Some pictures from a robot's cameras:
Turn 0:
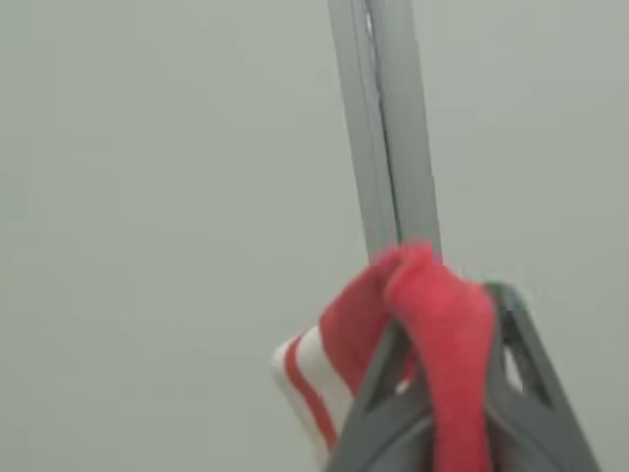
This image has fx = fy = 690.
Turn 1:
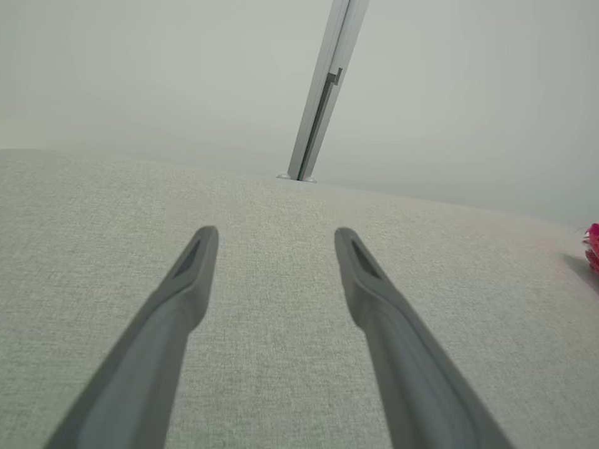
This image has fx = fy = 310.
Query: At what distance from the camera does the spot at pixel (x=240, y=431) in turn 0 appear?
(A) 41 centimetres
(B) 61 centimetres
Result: (B) 61 centimetres
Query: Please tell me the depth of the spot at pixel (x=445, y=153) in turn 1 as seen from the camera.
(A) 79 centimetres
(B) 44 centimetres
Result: (A) 79 centimetres
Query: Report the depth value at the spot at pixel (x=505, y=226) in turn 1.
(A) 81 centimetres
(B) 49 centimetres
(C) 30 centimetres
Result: (B) 49 centimetres
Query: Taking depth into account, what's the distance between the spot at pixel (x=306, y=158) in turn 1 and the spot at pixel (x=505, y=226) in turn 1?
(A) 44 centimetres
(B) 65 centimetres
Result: (A) 44 centimetres
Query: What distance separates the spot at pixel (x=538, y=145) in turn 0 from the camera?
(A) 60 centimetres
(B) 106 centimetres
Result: (A) 60 centimetres
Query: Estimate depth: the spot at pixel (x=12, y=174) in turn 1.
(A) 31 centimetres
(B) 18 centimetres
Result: (A) 31 centimetres
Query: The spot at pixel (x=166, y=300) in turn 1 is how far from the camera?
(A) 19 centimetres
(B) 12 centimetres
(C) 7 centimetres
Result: (C) 7 centimetres
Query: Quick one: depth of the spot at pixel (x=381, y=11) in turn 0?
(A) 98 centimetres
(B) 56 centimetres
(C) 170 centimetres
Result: (B) 56 centimetres
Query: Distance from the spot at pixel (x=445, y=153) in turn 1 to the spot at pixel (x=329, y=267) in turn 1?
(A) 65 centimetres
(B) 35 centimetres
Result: (A) 65 centimetres
